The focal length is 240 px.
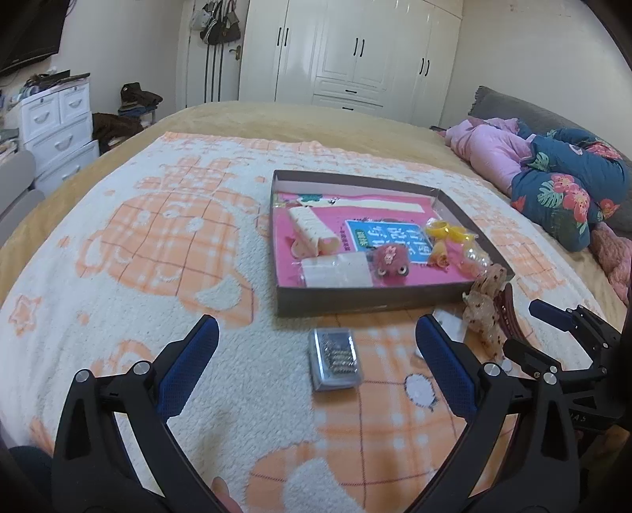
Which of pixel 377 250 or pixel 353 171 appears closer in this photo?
pixel 377 250

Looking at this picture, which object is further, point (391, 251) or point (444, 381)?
point (391, 251)

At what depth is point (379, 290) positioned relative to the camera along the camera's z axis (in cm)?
19.3

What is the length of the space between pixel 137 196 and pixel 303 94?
244.9 centimetres

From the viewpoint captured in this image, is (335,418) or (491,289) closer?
(335,418)

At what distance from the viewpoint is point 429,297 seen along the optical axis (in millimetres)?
215

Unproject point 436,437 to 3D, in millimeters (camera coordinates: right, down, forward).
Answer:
(89, 137, 123)

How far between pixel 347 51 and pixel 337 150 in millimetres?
2266

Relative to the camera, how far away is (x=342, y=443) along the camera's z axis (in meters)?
0.121

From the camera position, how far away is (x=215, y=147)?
1.615ft

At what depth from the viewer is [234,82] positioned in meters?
2.321

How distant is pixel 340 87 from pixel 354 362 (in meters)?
2.713

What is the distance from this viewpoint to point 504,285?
0.237m

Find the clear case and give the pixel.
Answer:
(335, 364)

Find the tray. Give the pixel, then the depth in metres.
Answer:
(356,306), 0.204 metres

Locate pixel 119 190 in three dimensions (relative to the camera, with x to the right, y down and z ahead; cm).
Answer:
(-33.1, -10.3, 30.2)

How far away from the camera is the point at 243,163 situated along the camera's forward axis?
17.03 inches

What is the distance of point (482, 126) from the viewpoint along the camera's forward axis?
0.768m

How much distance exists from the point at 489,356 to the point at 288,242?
0.833 feet
